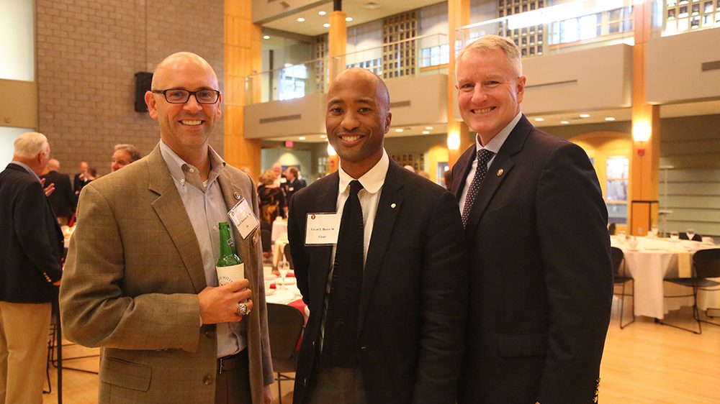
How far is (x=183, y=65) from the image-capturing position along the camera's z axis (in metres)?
1.65

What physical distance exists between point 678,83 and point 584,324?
30.6 feet

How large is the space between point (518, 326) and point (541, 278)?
0.53 ft

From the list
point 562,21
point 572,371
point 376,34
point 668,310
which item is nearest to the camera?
point 572,371

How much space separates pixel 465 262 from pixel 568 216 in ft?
1.05

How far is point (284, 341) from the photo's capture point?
3381mm

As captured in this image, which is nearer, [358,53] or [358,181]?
[358,181]

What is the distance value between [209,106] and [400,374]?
1025 millimetres

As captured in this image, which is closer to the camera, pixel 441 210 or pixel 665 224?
pixel 441 210

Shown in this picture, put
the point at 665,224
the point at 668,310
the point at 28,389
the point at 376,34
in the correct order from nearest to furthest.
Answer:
the point at 28,389 → the point at 668,310 → the point at 665,224 → the point at 376,34

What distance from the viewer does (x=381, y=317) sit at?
5.14ft

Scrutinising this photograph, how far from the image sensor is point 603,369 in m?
4.79

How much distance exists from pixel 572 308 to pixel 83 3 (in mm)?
14471

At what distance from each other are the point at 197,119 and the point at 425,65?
37.0 feet

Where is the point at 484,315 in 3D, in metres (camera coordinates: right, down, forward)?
(0.38, 0.35, 1.63)

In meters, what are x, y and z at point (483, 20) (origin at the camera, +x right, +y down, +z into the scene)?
(3.36, -4.95, 14.43)

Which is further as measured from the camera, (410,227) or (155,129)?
(155,129)

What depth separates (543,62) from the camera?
10.4m

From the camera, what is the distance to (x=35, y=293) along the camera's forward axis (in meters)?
3.56

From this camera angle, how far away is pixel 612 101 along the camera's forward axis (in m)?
9.65

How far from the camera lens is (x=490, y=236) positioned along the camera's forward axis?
5.27 ft

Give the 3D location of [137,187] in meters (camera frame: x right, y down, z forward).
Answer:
(-0.67, -0.04, 1.61)

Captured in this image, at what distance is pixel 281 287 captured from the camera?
425 cm
